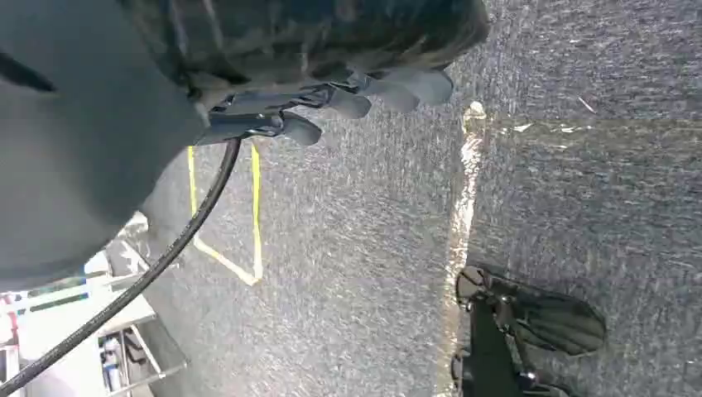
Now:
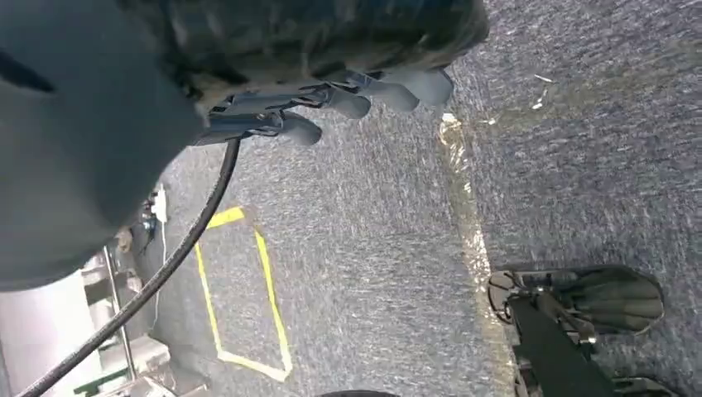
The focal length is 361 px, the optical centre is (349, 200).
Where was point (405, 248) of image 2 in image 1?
[393, 214]
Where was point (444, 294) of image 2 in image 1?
[417, 266]
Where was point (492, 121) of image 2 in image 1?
[518, 128]
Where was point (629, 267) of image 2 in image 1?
[587, 304]
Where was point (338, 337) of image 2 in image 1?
[309, 267]
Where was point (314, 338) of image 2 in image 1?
[287, 260]
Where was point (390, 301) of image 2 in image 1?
[366, 254]
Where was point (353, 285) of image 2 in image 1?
[336, 229]
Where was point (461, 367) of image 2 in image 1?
[412, 329]
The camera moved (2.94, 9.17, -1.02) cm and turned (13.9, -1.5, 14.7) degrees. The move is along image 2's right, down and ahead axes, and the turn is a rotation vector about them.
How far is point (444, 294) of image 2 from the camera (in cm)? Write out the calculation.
Match in image 1: (417, 266)
Lens distortion: small
Without the rotation = (417, 266) rotated by (-13.9, 1.5, -14.7) degrees = (460, 339)
Parallax in y = 339 - 294 = 45 px
Pixels from centre = 339 - 200 = 139 px
Depth = (focal length × move down - pixels from centre × move ahead) / parallax = (361 × 9.17 - 139 × (-1.02)) / 45 = (3310.37 - (-141.78)) / 45 = 3452.15 / 45 = 76.7 cm
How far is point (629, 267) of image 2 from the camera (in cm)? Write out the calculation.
Match in image 1: (587, 304)
Lens distortion: small
Without the rotation = (587, 304) rotated by (-13.9, 1.5, -14.7) degrees = (655, 334)
Parallax in y = 334 - 267 = 67 px
Pixels from centre = 334 - 200 = 134 px
Depth = (focal length × move down - pixels from centre × move ahead) / parallax = (361 × 9.17 - 134 × (-1.02)) / 67 = (3310.37 - (-136.68)) / 67 = 3447.05 / 67 = 51.4 cm
